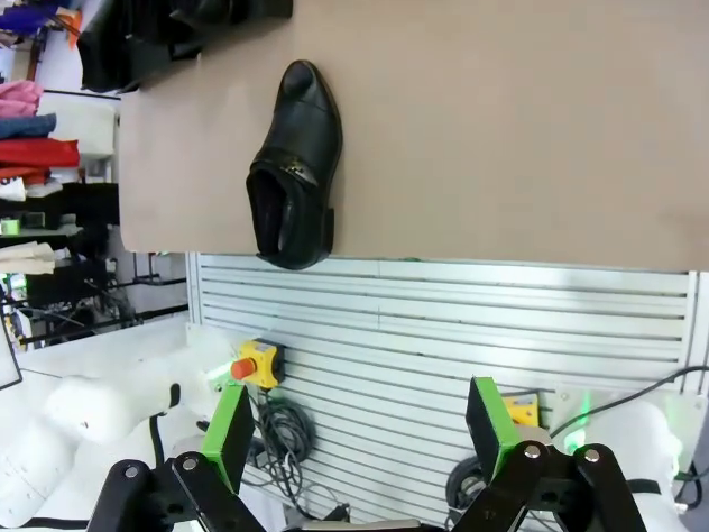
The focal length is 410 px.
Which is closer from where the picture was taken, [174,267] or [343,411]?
[343,411]

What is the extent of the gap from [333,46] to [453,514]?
74.0cm

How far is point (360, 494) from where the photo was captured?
28.85 inches

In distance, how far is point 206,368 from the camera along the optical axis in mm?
783

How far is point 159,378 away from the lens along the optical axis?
69.9 centimetres

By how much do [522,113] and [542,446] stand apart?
380mm

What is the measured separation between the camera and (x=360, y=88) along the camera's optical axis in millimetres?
480

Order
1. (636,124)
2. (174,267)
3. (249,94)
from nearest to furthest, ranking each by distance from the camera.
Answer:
(636,124)
(249,94)
(174,267)

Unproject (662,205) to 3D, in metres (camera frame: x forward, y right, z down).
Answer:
(0.320, 0.306, -0.061)

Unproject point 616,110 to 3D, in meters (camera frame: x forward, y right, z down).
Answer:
(0.330, 0.264, -0.158)

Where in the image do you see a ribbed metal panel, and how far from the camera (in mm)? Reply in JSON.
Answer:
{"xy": [444, 333], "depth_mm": 607}

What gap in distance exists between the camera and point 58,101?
1.560 m

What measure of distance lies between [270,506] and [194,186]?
799 millimetres

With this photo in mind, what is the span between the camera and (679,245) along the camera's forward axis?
0.314 metres

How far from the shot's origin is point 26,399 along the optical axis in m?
0.640

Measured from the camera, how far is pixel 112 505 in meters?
0.069

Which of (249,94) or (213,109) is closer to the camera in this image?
(249,94)

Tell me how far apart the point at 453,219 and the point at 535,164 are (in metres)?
0.110
